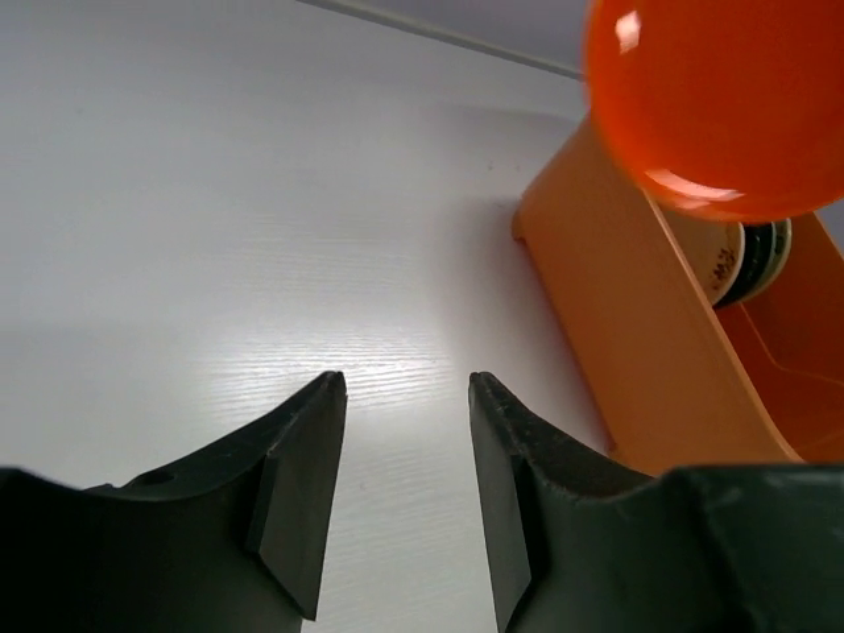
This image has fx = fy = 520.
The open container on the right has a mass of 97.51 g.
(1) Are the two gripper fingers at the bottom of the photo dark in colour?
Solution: Yes, they are black
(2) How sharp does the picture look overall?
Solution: It is somewhat soft, and the closest object in the upper right is blurry.
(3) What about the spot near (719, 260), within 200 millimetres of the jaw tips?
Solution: no
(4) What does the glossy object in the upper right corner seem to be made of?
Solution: Shiny plastic
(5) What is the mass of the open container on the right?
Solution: 97.51 g
